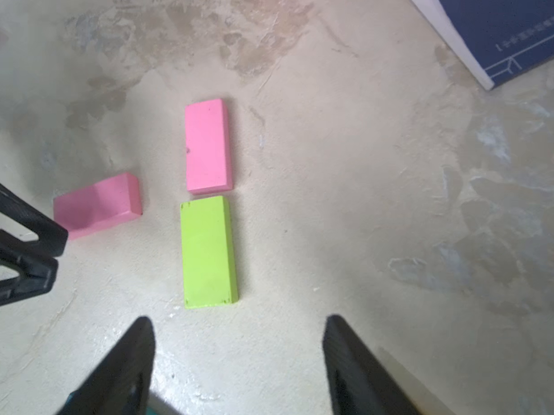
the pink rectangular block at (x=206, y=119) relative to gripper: 0.025 metres left, then 0.019 metres up, then 0.142 metres forward
